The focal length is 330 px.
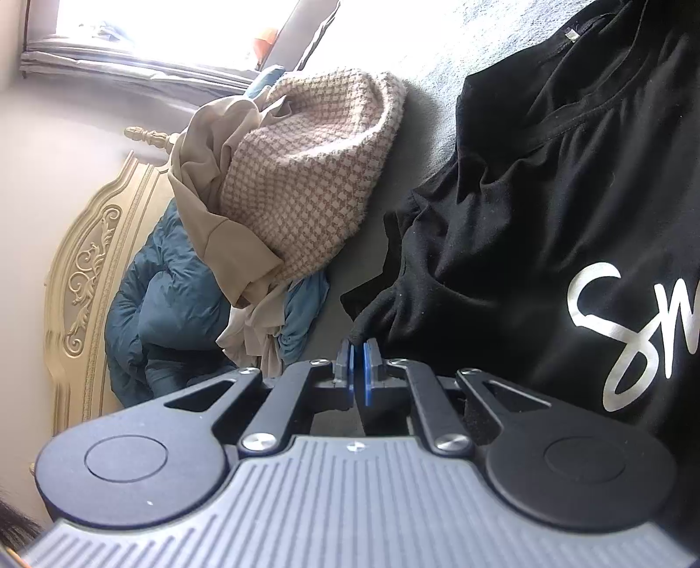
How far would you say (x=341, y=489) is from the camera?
0.05 m

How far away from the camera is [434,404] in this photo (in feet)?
0.24

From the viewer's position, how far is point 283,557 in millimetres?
35

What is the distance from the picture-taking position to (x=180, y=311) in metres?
0.69

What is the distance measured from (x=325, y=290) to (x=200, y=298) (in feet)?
1.43

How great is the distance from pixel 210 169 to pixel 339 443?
402mm

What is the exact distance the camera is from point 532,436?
58 millimetres

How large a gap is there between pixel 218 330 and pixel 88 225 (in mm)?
867

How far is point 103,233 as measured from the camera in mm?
980

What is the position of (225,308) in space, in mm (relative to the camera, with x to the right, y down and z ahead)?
(-304, 46, 712)

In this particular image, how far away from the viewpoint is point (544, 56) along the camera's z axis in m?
0.15

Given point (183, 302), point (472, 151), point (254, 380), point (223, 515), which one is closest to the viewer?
point (223, 515)

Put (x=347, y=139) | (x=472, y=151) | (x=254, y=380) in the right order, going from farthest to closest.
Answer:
1. (x=347, y=139)
2. (x=472, y=151)
3. (x=254, y=380)

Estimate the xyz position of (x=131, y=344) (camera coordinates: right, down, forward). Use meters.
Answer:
(-0.639, 0.159, 0.754)

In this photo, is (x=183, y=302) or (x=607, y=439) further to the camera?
(x=183, y=302)

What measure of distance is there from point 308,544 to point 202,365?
2.670 feet

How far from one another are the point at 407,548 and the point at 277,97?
1.573 feet

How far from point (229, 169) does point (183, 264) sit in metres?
0.45

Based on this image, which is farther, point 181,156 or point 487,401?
point 181,156

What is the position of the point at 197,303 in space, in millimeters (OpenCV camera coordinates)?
(-370, 35, 696)

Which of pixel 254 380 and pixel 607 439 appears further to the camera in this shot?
pixel 254 380

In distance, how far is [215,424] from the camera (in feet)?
0.21

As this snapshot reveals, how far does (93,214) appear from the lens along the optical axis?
38.32 inches
